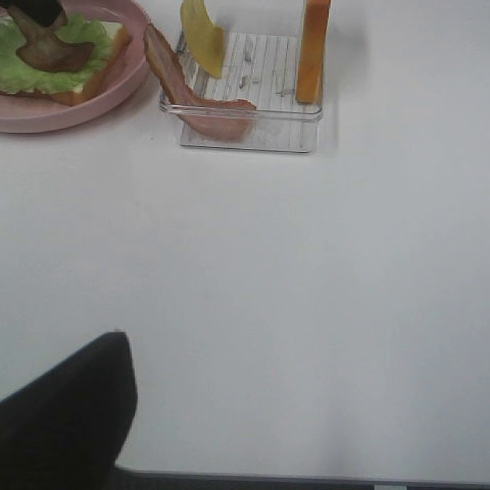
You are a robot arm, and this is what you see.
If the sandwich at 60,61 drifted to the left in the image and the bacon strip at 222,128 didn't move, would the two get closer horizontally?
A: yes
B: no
B
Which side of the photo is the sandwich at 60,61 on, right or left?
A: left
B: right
A
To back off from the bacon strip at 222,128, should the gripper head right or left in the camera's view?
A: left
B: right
B
